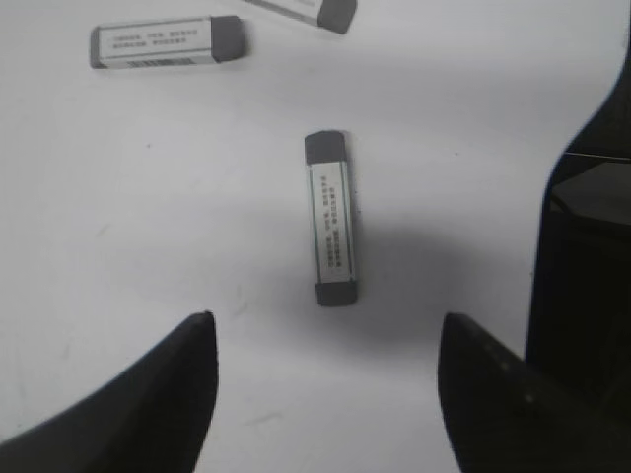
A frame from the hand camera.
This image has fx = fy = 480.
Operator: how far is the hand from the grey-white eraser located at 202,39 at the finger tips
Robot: About 13.2cm.
